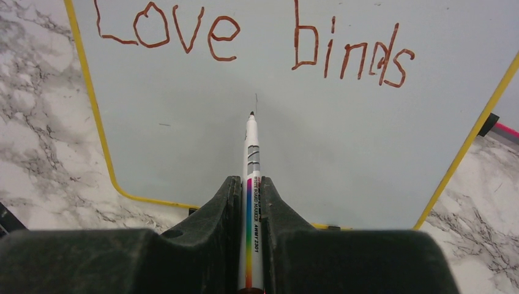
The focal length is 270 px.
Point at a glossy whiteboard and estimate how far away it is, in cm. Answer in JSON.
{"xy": [365, 78], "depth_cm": 21.0}
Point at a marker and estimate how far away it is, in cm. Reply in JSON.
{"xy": [251, 261], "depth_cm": 10.2}
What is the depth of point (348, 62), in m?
0.205
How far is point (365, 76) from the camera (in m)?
0.209
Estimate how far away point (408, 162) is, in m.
0.248
